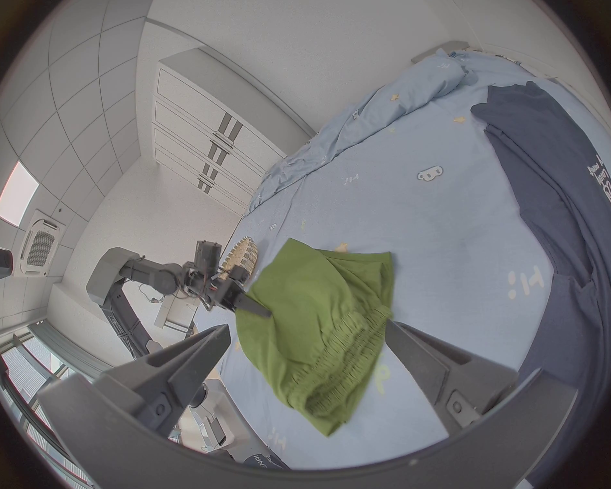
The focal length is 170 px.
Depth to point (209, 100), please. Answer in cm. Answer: Approximately 98.7 centimetres.
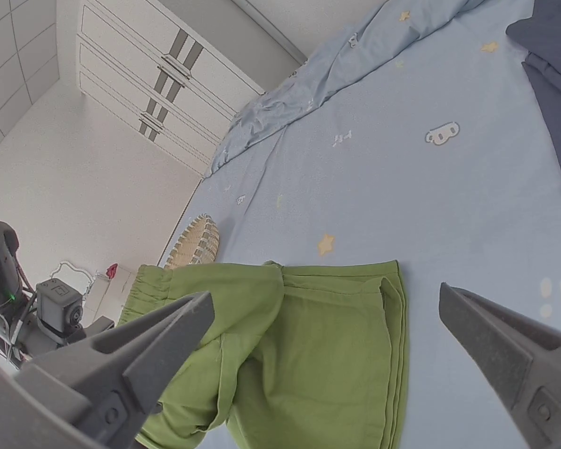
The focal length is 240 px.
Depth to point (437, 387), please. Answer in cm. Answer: Approximately 17.3 centimetres.
